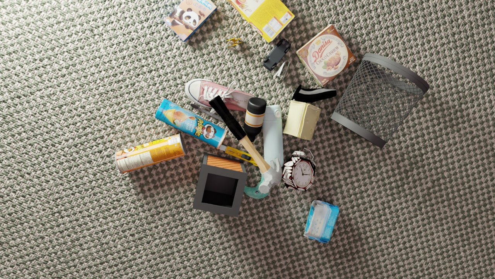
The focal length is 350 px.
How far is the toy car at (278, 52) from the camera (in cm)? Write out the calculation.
Opposite edges: (287, 40), (265, 68)
Real size across the view ~ 11.4 cm
Size in pixels = sqrt((287 - 265)**2 + (68 - 40)**2) = 36 px
Depth = focal length * real size / size in pixels = 350 * 11.4 / 36 = 110.8 cm
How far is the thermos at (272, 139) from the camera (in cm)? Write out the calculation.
Opposite edges: (277, 104), (280, 166)
Real size across the view ~ 20.5 cm
Size in pixels = sqrt((280 - 277)**2 + (166 - 104)**2) = 62 px
Depth = focal length * real size / size in pixels = 350 * 20.5 / 62 = 115.7 cm
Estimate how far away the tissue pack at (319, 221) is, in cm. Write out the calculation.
Opposite edges: (327, 202), (316, 240)
Real size across the view ~ 13.9 cm
Size in pixels = sqrt((327 - 316)**2 + (240 - 202)**2) = 40 px
Depth = focal length * real size / size in pixels = 350 * 13.9 / 40 = 121.6 cm
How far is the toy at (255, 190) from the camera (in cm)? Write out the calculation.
Opposite edges: (244, 192), (263, 179)
Real size across the view ~ 8.2 cm
Size in pixels = sqrt((263 - 244)**2 + (192 - 179)**2) = 23 px
Depth = focal length * real size / size in pixels = 350 * 8.2 / 23 = 124.8 cm
